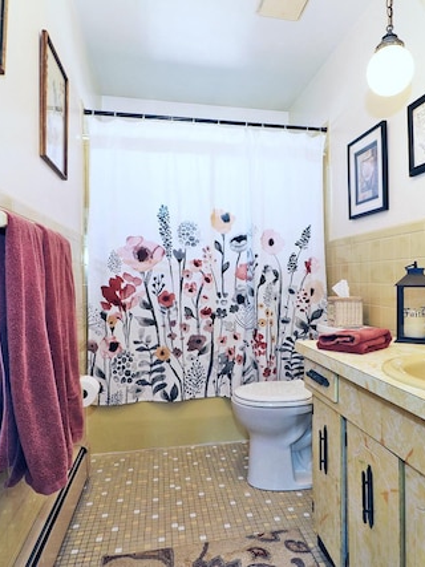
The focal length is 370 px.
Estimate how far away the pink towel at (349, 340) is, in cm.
131.9
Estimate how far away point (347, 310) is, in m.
1.88
